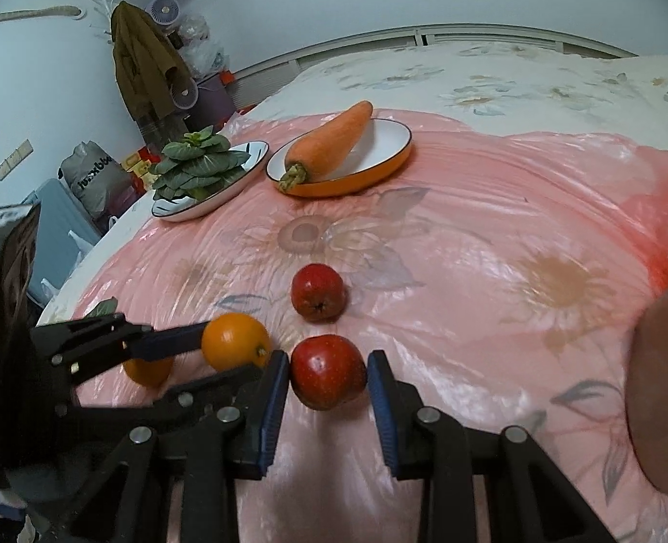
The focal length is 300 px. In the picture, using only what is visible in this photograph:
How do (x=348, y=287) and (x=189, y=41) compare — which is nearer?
(x=348, y=287)

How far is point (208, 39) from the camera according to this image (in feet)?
4.69

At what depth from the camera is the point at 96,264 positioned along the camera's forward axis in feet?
1.24

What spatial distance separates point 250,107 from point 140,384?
76.47 inches

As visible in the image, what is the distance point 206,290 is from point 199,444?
7.23 inches

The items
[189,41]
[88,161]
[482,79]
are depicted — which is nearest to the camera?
[482,79]

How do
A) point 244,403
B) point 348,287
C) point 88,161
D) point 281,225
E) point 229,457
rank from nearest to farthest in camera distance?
point 229,457 < point 244,403 < point 348,287 < point 281,225 < point 88,161

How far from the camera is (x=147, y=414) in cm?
9.4

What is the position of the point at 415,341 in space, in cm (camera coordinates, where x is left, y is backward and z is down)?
(-4.4, -15.5, 3.8)

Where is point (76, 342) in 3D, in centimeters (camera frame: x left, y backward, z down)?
(14.9, -12.1, 4.0)

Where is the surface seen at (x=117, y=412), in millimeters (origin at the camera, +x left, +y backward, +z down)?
(89, -89, 57)

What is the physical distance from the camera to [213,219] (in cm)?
30.7

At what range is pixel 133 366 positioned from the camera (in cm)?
16.9

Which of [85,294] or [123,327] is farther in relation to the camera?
[85,294]

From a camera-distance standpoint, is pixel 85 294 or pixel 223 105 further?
pixel 223 105

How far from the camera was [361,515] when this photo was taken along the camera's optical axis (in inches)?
3.90

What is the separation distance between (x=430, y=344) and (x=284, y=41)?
6.582 ft

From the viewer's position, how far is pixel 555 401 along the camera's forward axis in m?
0.11

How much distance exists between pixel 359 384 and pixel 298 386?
2.5 cm

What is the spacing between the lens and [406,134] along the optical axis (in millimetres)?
303

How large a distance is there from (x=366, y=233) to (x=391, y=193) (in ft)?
0.19

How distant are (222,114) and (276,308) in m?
2.04

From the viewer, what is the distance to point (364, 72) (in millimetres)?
673
